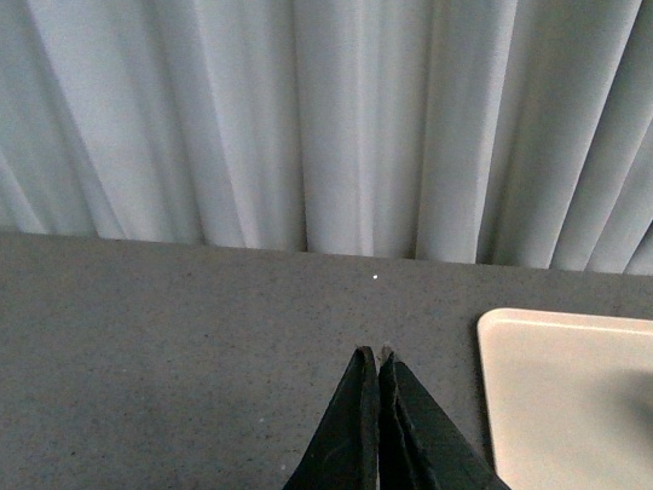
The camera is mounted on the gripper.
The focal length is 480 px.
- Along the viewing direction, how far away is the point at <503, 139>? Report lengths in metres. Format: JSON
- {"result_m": 0.491}
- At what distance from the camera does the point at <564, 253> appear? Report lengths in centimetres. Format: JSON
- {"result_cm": 52.9}
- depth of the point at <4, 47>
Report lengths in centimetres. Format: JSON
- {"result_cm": 49.7}
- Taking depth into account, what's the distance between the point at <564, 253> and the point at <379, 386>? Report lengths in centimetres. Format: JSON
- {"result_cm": 51.3}
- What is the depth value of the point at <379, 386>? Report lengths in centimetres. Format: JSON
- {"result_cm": 8.4}
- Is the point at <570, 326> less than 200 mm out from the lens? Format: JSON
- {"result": false}
